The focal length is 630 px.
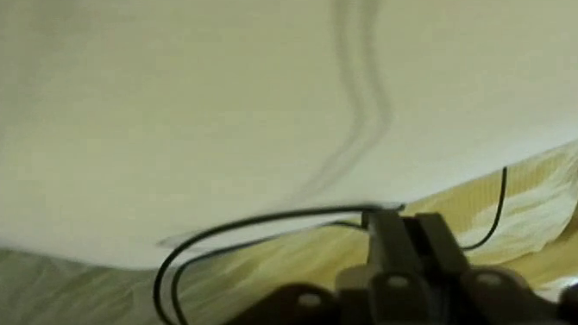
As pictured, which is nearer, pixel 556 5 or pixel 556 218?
pixel 556 5

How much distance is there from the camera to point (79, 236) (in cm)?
44.2

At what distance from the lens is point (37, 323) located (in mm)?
1138

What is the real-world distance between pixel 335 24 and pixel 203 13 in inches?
2.32

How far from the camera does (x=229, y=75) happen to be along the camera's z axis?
305 millimetres

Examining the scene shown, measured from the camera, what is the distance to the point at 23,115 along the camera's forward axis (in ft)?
1.051

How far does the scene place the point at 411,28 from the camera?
0.296 m

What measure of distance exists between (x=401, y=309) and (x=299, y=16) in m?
0.188

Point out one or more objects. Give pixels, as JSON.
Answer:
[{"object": "thin black cable", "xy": [260, 219]}]

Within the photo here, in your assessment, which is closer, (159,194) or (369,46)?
(369,46)

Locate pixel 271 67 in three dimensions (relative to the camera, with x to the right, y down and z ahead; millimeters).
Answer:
(-8, -45, 304)

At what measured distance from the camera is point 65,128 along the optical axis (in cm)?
32.6

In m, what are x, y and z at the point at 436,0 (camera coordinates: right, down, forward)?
(0.066, -0.072, 0.284)

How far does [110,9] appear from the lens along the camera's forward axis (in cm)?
27.7

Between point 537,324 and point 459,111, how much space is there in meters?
0.269

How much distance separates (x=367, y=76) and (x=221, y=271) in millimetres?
822

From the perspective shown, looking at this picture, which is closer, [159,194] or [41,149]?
[41,149]

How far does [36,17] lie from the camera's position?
0.288 m
